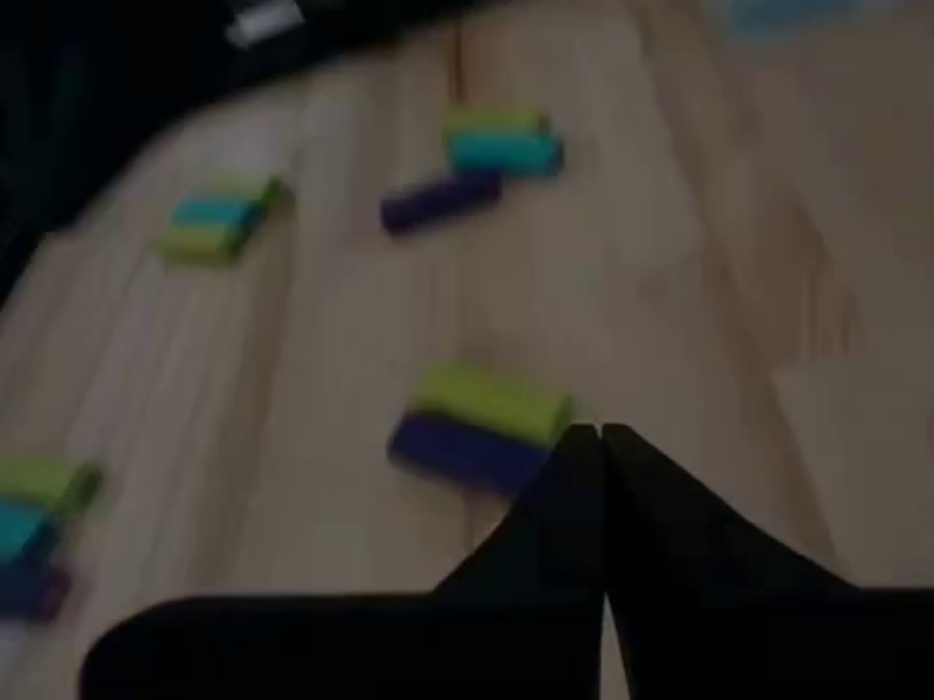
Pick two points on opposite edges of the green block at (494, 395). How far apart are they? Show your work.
Real size: about 2.5 cm
Opposite edges: (485, 428), (500, 375)
Apparent size = sqrt((500 - 485)^2 + (428 - 375)^2) = 55 px
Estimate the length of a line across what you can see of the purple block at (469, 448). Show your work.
Real size: about 2.5 cm
Opposite edges: (458, 483), (476, 427)
Apparent size = sqrt((476 - 458)^2 + (483 - 427)^2) = 59 px
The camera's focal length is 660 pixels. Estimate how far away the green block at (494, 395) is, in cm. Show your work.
Depth = focal length * real size / apparent size = 660 * 2.5 / 55 = 30.0 cm
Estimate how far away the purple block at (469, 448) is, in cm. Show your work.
Depth = focal length * real size / apparent size = 660 * 2.5 / 59 = 28.0 cm
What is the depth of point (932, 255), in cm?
28.3
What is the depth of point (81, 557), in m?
0.329
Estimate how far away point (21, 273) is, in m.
0.534
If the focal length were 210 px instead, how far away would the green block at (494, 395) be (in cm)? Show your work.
Depth = focal length * real size / apparent size = 210 * 2.5 / 55 = 9.5 cm
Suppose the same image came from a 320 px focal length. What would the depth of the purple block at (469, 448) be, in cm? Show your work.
Depth = focal length * real size / apparent size = 320 * 2.5 / 59 = 13.6 cm
